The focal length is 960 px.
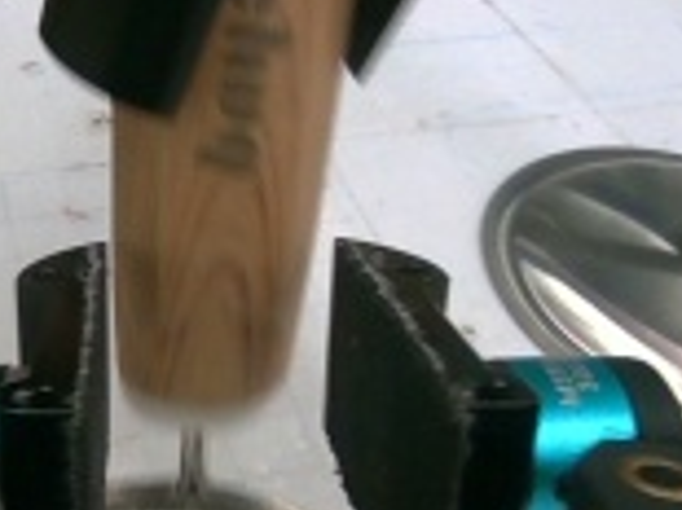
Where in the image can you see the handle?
(226, 204)

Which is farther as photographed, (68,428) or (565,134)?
(565,134)

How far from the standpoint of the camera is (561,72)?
0.457m

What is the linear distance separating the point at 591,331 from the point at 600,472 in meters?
0.266

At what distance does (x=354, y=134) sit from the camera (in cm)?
39.5

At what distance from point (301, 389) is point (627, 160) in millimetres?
180

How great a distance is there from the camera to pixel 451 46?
0.460 metres

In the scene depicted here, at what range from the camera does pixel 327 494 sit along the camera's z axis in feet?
0.863

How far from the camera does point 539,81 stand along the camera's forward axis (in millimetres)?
449

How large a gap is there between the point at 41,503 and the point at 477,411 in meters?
0.033

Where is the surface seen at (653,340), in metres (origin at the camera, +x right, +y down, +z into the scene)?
(0.095, 0.027, 0.328)

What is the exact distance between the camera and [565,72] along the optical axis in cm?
45.8

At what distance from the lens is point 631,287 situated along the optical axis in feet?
1.123

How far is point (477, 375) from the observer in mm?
77

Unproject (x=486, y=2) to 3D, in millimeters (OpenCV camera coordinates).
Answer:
(67, -123, 498)

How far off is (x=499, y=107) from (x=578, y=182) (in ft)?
0.195
